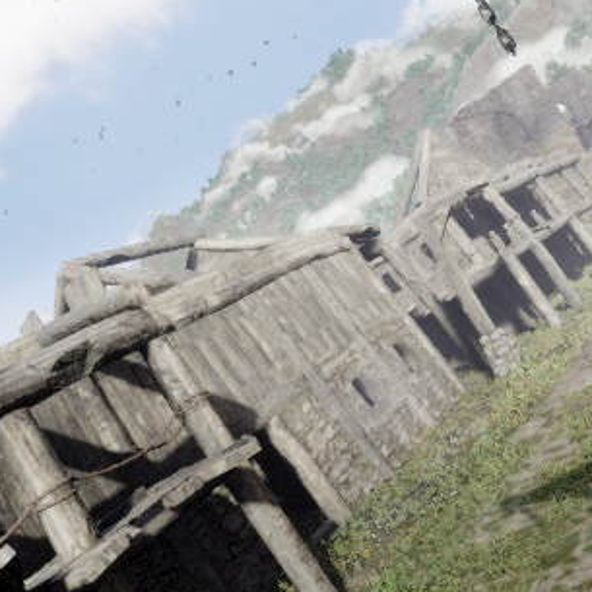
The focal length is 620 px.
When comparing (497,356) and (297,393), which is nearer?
(297,393)

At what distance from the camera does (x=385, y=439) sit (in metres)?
14.0

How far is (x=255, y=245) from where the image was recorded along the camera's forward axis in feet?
61.8

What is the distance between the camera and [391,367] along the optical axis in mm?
15523

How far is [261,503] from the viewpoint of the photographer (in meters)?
8.14

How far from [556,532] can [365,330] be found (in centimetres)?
932

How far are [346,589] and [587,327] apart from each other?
9.40m

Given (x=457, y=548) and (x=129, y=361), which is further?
(x=129, y=361)

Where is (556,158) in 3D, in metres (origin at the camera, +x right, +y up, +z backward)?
(12.78, 6.73, -30.41)

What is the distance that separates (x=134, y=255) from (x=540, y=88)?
30.9 metres

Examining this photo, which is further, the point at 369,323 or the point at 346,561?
the point at 369,323

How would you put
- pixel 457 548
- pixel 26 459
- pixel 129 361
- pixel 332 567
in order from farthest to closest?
1. pixel 129 361
2. pixel 332 567
3. pixel 457 548
4. pixel 26 459

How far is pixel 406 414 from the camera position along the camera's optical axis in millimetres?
14944

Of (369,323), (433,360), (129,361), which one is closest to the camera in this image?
(129,361)

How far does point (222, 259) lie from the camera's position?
1998cm

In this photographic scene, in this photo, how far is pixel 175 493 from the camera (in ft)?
23.4

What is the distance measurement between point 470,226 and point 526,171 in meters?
3.22

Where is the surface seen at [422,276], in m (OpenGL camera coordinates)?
(4.94, 0.73, -24.19)

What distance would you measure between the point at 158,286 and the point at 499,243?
11547 mm

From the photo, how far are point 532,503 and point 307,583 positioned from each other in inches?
119

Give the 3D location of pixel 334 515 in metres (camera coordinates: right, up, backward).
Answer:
(0.76, -4.25, -11.94)

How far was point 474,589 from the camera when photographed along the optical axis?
20.7 feet

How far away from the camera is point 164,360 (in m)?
8.47
